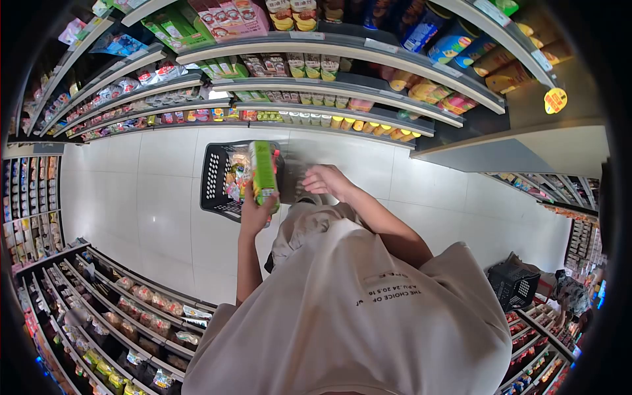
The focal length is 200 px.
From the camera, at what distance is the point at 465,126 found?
68.7cm

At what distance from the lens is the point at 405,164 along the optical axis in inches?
54.49

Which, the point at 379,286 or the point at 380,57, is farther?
the point at 380,57

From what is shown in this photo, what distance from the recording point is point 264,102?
99.1 cm

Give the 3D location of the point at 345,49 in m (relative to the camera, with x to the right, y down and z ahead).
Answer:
(0.113, -0.448, 0.434)

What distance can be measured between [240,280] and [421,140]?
134.3cm

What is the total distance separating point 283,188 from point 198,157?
2.635ft

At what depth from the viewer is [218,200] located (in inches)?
46.18

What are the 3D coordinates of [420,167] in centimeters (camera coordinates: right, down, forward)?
(89.4, -31.9, 137.8)

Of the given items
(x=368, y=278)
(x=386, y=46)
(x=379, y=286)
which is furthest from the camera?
(x=386, y=46)

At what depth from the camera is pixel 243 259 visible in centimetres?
43.3

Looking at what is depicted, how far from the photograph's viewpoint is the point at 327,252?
0.321 metres

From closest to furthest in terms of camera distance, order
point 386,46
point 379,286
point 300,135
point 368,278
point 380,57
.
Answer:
point 379,286
point 368,278
point 386,46
point 380,57
point 300,135

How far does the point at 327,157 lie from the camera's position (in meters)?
1.425

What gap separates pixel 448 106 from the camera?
2.053 feet

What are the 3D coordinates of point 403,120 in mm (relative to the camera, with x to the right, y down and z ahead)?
(564, -503, 988)

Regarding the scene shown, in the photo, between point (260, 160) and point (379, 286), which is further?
point (260, 160)

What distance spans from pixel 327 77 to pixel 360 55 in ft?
0.782

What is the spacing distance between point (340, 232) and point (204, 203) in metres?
0.929

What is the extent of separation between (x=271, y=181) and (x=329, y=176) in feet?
0.508

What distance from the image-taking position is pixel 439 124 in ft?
2.914

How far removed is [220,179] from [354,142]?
967mm

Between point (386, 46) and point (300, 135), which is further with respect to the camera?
point (300, 135)
